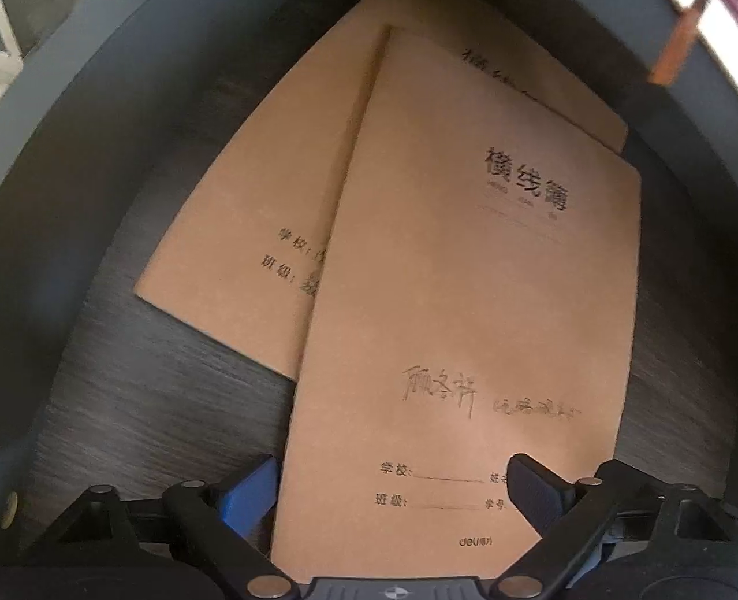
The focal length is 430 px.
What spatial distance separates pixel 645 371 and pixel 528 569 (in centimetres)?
23.2

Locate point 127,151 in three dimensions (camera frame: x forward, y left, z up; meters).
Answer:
(0.115, 0.076, 0.049)

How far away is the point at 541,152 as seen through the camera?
0.693ft

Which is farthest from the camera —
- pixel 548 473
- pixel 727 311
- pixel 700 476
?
pixel 727 311

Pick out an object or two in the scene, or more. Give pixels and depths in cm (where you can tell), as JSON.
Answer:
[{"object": "open drawer", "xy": [151, 392], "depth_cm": 13.7}, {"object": "top notebook", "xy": [468, 322], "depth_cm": 18.0}, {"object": "grey drawer wall", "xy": [47, 143]}]

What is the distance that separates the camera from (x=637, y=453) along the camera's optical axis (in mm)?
223

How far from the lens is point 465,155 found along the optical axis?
193 mm

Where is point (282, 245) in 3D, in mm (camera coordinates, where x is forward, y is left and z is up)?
(157, 32, 20)

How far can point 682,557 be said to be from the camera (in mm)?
49

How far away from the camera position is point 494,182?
0.196 metres

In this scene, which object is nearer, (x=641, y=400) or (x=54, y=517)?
(x=54, y=517)

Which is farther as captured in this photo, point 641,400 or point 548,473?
point 641,400

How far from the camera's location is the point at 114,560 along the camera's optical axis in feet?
0.182

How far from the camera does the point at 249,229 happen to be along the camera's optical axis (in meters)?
0.153

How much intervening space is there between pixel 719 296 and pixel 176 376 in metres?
0.404

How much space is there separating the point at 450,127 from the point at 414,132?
0.068 ft

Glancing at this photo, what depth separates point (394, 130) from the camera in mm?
182

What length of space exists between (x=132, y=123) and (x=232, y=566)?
0.392 ft
